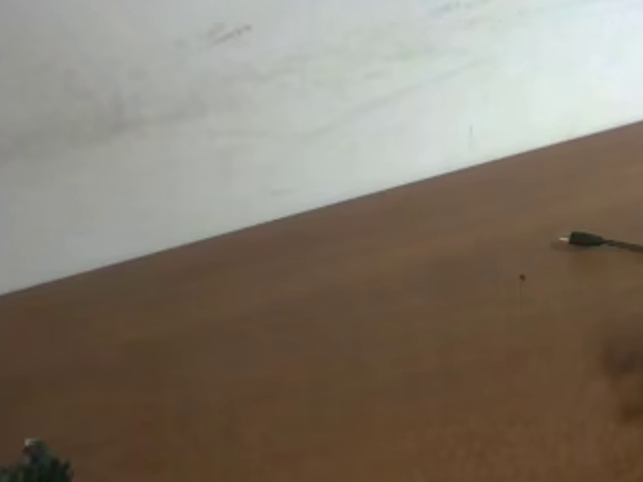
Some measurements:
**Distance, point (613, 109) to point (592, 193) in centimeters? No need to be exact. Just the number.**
14

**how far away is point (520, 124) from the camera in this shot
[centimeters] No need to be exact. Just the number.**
62

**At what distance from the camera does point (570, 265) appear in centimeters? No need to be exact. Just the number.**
44

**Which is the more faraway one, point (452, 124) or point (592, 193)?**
point (452, 124)

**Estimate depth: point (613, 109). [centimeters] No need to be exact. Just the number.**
61

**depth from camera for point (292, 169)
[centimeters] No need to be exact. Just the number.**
63

